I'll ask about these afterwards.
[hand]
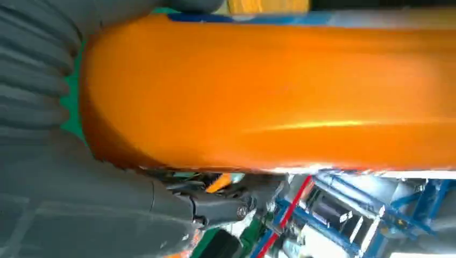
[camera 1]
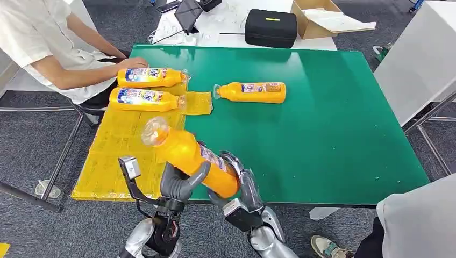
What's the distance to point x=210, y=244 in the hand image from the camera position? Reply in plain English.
Around 82.9 centimetres.

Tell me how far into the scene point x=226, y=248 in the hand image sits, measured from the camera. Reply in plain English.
Its depth is about 82.1 centimetres.

